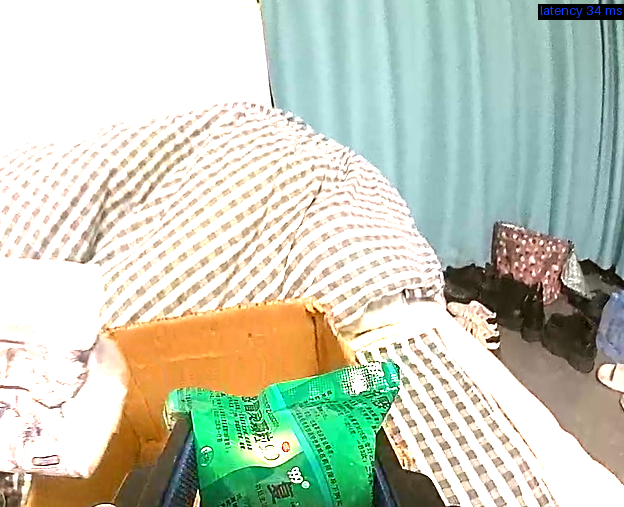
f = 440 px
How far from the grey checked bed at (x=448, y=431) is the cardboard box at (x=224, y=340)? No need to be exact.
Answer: 23 cm
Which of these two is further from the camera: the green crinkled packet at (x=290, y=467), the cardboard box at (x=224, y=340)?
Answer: the cardboard box
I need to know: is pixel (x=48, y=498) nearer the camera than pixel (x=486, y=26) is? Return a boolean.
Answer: true
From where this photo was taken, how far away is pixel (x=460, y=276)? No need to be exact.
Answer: 177 cm
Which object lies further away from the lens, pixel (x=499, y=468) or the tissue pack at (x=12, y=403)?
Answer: pixel (x=499, y=468)
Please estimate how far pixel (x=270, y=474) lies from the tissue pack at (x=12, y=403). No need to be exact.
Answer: 13 cm
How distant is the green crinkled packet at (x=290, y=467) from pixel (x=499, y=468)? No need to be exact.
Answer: 33 cm
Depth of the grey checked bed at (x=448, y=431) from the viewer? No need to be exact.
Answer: 39 cm
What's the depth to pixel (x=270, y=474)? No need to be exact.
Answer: 9 cm
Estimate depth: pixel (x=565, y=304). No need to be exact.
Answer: 165 cm
